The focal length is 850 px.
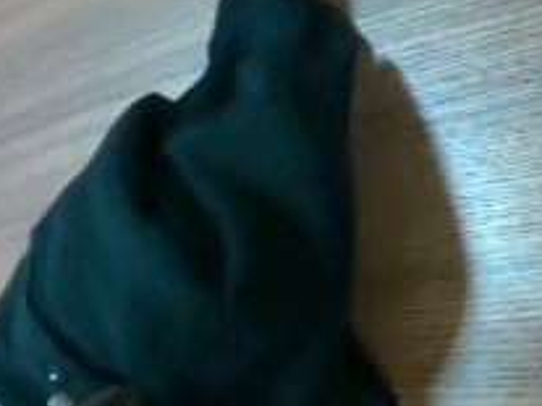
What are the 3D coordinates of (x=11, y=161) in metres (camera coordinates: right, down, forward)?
(-0.130, -0.023, 0.484)

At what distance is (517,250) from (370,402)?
78 mm

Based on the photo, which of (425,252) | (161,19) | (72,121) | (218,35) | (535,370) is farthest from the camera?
(72,121)

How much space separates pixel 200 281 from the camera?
0.913 ft

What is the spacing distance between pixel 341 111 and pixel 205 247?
0.244 feet

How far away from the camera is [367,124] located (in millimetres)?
320

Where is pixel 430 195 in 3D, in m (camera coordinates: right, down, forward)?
(0.057, -0.002, 0.301)

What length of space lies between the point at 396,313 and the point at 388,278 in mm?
13

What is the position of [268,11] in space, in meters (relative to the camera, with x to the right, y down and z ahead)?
(0.000, -0.071, 0.320)

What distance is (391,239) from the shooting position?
314mm

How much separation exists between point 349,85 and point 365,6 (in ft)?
0.101

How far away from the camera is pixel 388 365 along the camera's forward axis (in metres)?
0.316

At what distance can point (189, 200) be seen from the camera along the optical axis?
29.3cm

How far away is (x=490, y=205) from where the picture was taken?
11.16 inches

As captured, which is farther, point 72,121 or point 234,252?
point 72,121

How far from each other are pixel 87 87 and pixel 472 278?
0.231 metres

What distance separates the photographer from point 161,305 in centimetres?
28.0

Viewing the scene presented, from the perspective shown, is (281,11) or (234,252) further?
(281,11)

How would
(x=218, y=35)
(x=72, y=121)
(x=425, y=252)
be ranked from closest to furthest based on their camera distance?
(x=425, y=252) → (x=218, y=35) → (x=72, y=121)

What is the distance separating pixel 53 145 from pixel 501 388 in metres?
0.269

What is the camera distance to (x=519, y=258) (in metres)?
0.277

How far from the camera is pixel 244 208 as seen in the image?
0.291 m

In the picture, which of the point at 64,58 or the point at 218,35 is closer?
the point at 218,35
